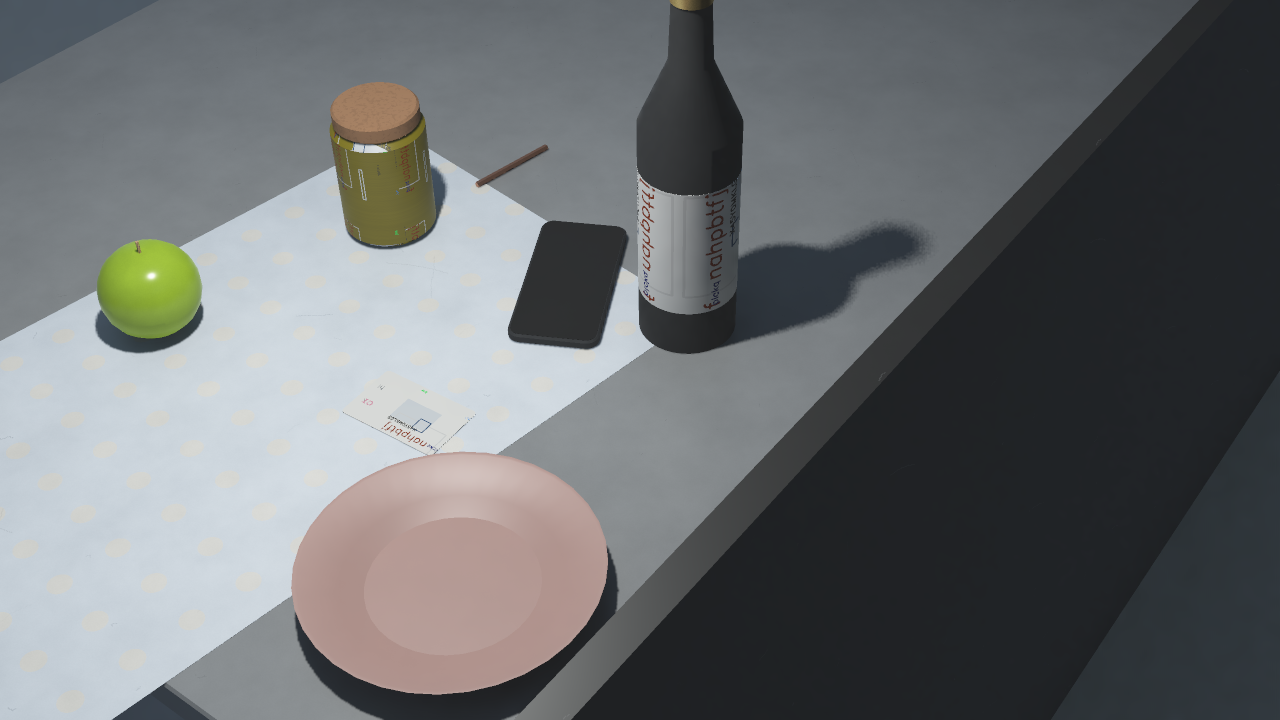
> Could you estimate how far the jar at pixel [382, 163] is from the camera?
1: 1.26 m
2: 2.32 m
1: 1.26 m
> Please report the distance between the lens and the plate at pixel [449, 573].
1: 0.51 m
2: 0.25 m
3: 1.05 m
4: 2.18 m
3: 1.05 m
> From where the camera sits, does point [854, 520] lie nearer than the card at pixel [409, 412]?
1: No
2: Yes
2: Yes
> Looking at this photo, what's the depth of point [543, 337]?
1: 2.62 m
2: 1.22 m
2: 1.22 m
> What is the distance between point [264, 306] and the card at pixel [409, 412], measured point to point?
1: 0.12 m
2: 0.18 m
3: 0.07 m
2: 0.18 m
> Work out which of point [498, 138] and point [371, 648] is closer to the camera.
1: point [371, 648]
2: point [498, 138]
1: point [371, 648]
> how far between the phone at pixel [568, 285] and point [543, 337]
1: 0.06 m
2: 0.03 m
1: 0.06 m
> Taking depth into account, what's the distance between the jar at pixel [382, 163] and point [393, 204]?
1: 0.09 m
2: 0.19 m
3: 0.04 m
3: 0.04 m
